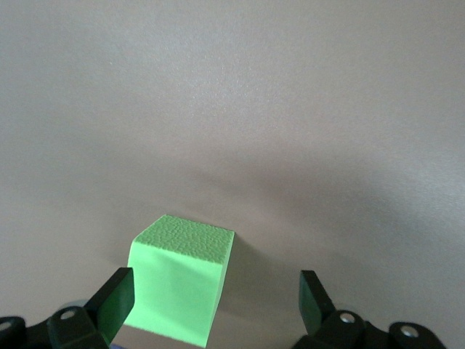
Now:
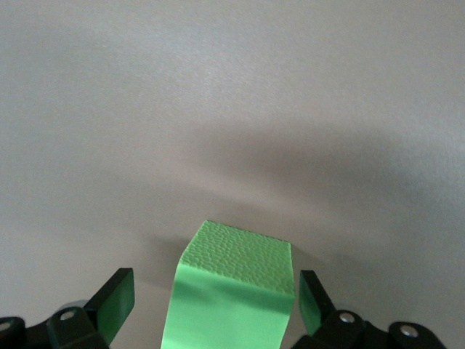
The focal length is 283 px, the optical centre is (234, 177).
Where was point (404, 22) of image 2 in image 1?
[345, 83]
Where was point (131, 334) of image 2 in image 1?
hidden
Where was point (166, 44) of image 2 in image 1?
[163, 71]
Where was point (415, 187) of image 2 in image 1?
[345, 209]
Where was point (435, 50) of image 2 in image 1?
[366, 107]
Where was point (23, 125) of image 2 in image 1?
[34, 117]
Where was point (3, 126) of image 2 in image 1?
[17, 116]
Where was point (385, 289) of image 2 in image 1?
hidden
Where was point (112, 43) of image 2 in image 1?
[120, 64]
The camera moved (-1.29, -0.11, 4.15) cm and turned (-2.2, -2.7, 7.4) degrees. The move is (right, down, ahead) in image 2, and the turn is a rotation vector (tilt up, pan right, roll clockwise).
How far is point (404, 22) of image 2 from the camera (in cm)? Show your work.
Same point in image 1: (345, 83)
Lens distortion: small
Corrected for the turn = (345, 83) rotated by (2.2, 2.7, -7.4) degrees = (348, 54)
Disparity in x = 348 - 404 = -56 px
Pixels from centre = 348 - 234 = 114 px
Depth = (focal length * move right - pixels from centre * move ahead) / disparity = (283 * (-1.29) - 114 * 4.15) / (-56) = (-365.07 - 473.1) / (-56) = -838.17 / (-56) = 15.0 cm
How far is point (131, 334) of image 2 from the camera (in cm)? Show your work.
Same point in image 1: hidden, so can't triangulate
Depth ≈ 21.9 cm
